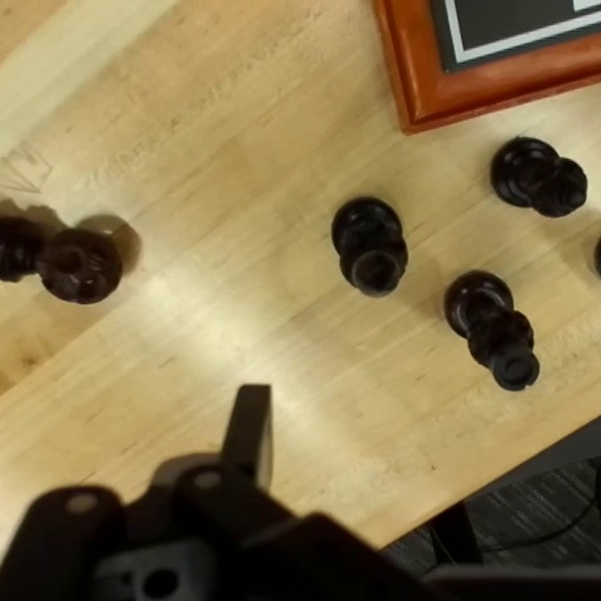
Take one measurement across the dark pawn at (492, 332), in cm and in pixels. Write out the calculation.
Actual size ≈ 2.4 cm
Endpoints: (469, 348), (522, 313)
Size in pixels = √((522 - 469)² + (348 - 313)²) = 64 px
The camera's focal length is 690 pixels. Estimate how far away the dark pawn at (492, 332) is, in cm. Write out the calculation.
Depth = focal length × actual size / size in pixels = 690 × 2.4 / 64 = 25.9 cm
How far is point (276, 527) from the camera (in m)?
0.095
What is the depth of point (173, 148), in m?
0.292
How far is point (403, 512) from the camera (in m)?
0.356
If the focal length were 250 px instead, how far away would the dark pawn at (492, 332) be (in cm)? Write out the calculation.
Depth = focal length × actual size / size in pixels = 250 × 2.4 / 64 = 9.4 cm
